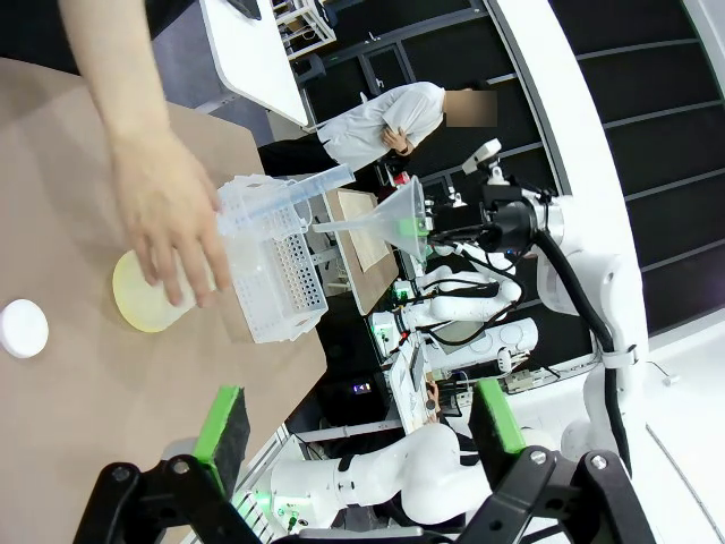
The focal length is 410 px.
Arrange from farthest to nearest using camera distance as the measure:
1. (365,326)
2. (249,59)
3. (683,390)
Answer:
(683,390) → (365,326) → (249,59)

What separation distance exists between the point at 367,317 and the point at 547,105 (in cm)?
373.3

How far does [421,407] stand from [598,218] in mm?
3358

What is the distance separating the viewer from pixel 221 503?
0.084m

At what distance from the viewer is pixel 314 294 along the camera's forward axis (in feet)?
2.836

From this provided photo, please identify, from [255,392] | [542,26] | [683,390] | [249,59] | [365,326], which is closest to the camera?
[255,392]

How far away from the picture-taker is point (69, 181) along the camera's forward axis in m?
0.374

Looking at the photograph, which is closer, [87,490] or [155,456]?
[87,490]

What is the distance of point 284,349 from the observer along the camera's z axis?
777 millimetres

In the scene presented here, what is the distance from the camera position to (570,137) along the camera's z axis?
13.344 ft

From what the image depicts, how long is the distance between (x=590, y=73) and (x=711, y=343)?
354.0cm

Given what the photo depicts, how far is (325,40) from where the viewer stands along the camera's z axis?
3.716 meters

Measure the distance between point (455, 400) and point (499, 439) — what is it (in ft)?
13.608

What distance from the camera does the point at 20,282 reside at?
0.955 ft

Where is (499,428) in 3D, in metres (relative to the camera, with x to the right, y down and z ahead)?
(0.043, 0.047, 0.117)

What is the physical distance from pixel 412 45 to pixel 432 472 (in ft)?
16.755

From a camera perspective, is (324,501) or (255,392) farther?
(324,501)

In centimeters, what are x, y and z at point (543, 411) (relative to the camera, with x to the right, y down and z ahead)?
(189.6, 138.8, 384.0)

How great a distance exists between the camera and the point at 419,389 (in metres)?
2.269

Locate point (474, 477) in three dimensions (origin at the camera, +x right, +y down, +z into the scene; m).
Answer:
(0.204, 0.359, 0.664)

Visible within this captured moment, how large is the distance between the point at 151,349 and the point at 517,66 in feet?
16.455

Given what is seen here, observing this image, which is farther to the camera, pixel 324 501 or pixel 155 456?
pixel 324 501

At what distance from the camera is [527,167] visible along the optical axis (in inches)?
174.76
